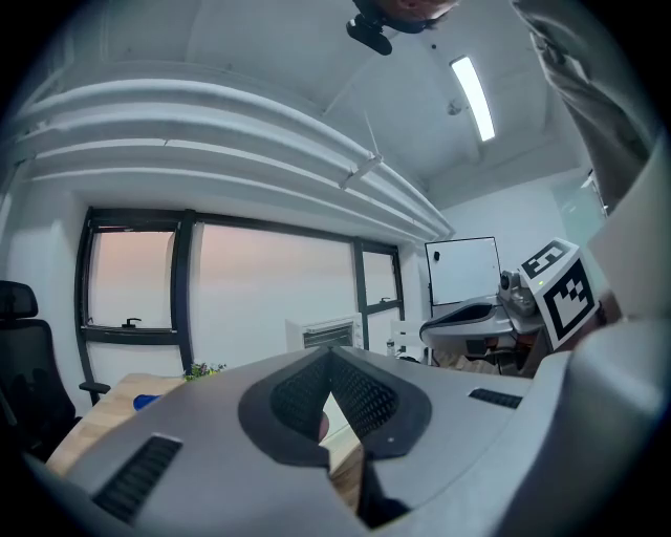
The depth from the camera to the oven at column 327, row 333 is 0.83 metres.
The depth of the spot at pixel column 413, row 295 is 2.14 metres.
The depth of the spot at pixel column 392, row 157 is 2.12 metres.
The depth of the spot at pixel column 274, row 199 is 1.03 metres.
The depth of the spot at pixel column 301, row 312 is 1.39 metres.
